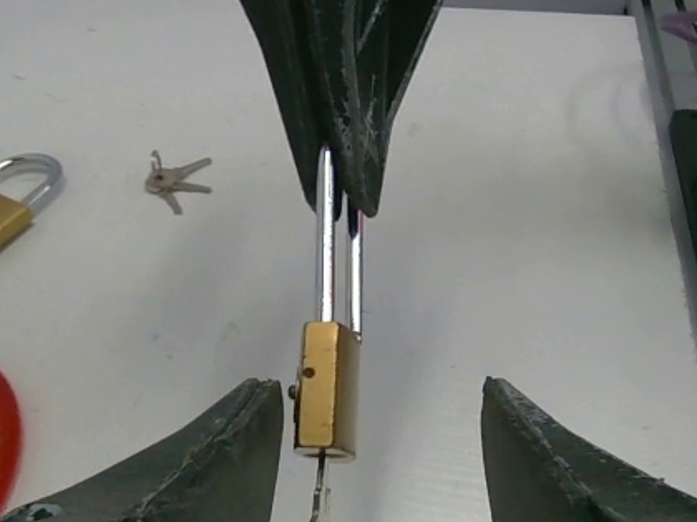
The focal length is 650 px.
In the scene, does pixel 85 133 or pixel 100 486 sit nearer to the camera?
pixel 100 486

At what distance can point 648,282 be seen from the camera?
0.345 meters

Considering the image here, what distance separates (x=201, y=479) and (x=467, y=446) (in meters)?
0.215

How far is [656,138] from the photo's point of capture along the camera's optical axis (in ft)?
1.450

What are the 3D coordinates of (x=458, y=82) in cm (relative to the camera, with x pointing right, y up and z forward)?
(8.5, 13.7, 51.0)

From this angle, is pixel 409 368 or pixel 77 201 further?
pixel 77 201

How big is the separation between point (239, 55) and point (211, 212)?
0.205 metres

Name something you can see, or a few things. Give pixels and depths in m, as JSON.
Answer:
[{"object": "desk", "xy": [546, 244], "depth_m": 0.372}, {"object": "padlock", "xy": [327, 391], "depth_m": 0.128}]

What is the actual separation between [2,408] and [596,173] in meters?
0.363

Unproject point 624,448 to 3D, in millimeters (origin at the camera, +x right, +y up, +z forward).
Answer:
(122, -82, 274)

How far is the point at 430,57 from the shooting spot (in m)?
0.540

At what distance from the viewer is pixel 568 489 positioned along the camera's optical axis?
0.264ft

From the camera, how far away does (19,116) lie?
51.3 cm

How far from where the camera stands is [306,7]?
0.480 feet

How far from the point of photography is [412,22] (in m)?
0.179

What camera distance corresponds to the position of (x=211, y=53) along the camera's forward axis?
56.7 centimetres

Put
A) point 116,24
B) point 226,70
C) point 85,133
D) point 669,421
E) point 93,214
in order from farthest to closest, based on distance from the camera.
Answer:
point 116,24 → point 226,70 → point 85,133 → point 93,214 → point 669,421

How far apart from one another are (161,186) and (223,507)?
14.31 inches
